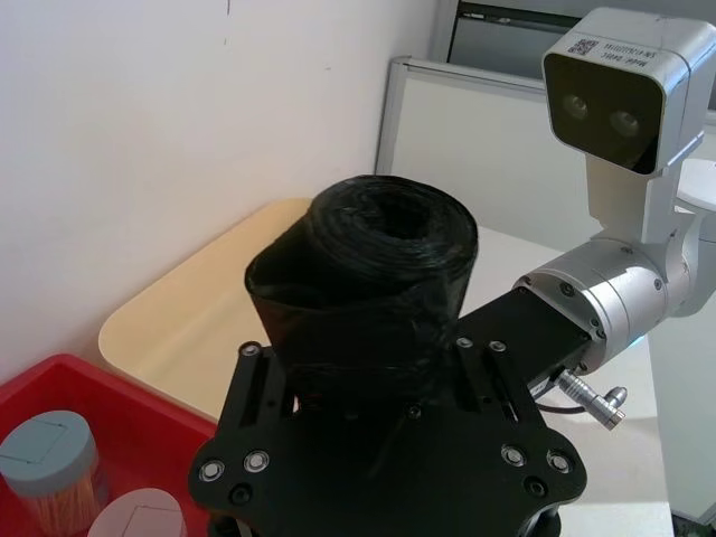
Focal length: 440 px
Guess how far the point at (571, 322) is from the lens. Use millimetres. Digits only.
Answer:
201
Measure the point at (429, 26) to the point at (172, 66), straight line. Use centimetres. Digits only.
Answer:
75.1
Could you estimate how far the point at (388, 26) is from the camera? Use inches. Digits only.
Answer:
30.3
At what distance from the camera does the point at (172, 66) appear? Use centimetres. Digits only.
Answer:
38.4
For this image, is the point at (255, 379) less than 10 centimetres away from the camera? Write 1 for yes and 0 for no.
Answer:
0
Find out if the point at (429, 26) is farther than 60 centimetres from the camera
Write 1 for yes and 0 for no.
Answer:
1
